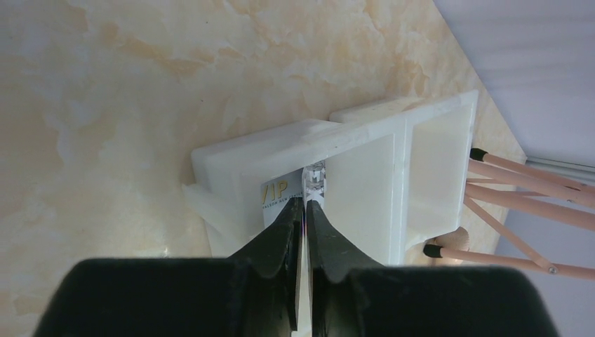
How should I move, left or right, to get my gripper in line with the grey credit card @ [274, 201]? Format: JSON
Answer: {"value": "left"}
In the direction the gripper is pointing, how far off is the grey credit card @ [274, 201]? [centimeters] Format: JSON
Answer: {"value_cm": 3.5}
